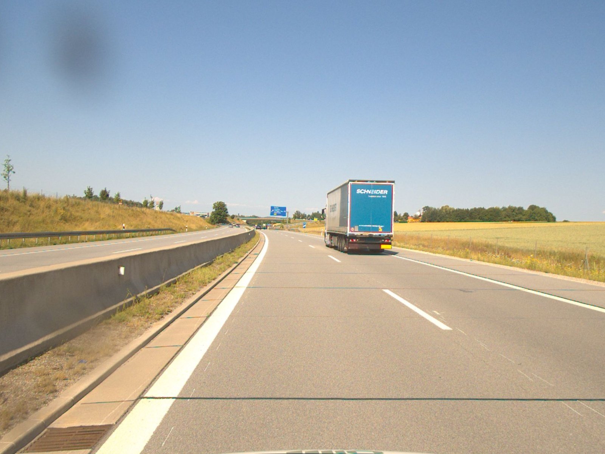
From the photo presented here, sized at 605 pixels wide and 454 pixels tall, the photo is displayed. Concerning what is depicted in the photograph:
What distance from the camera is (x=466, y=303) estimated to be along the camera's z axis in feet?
40.8

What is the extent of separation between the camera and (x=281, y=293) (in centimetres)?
1408

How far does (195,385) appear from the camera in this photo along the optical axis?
5894 millimetres

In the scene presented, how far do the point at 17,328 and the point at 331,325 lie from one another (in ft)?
15.2

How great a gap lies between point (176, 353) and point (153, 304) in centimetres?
397

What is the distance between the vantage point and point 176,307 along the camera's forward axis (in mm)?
11294

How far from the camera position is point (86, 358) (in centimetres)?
673

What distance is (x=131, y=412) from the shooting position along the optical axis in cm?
505

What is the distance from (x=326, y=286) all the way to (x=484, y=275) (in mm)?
6880

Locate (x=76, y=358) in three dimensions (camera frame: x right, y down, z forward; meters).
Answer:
(-2.49, 1.38, 6.74)

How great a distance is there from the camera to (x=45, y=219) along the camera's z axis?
52.9 m

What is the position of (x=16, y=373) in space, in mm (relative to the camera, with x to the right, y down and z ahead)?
(-2816, 1375, 6022)

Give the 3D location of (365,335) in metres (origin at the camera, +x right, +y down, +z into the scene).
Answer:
(0.90, 1.46, 8.67)

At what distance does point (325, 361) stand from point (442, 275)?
1300cm

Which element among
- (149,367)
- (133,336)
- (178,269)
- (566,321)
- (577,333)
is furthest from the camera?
(178,269)

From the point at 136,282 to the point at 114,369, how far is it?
5.24 metres

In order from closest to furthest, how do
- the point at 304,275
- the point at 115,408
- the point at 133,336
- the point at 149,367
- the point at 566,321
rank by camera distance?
the point at 115,408 < the point at 149,367 < the point at 133,336 < the point at 566,321 < the point at 304,275

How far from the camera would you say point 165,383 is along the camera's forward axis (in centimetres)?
601

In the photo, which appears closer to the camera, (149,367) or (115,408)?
(115,408)

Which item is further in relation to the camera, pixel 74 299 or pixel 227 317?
pixel 227 317

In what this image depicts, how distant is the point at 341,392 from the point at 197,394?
1326 millimetres

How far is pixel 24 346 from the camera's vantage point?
254 inches

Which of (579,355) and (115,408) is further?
(579,355)
